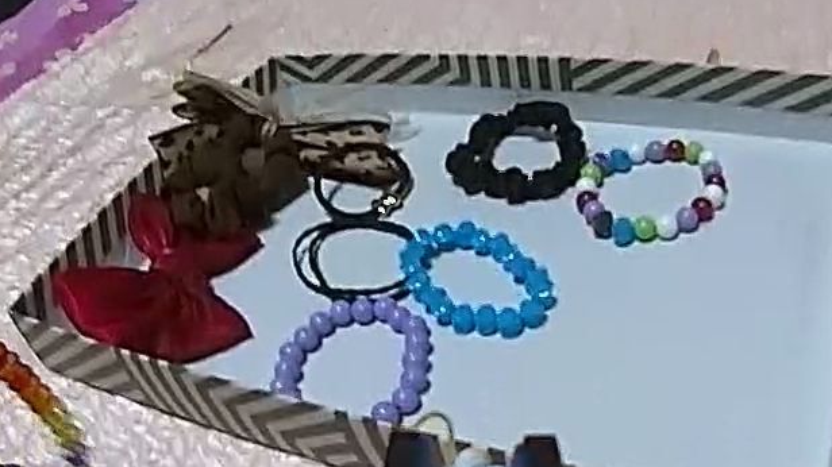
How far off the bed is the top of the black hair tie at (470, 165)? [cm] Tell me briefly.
It reaches 1.9 cm.
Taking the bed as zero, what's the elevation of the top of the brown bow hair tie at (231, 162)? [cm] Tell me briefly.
It reaches 4.5 cm.
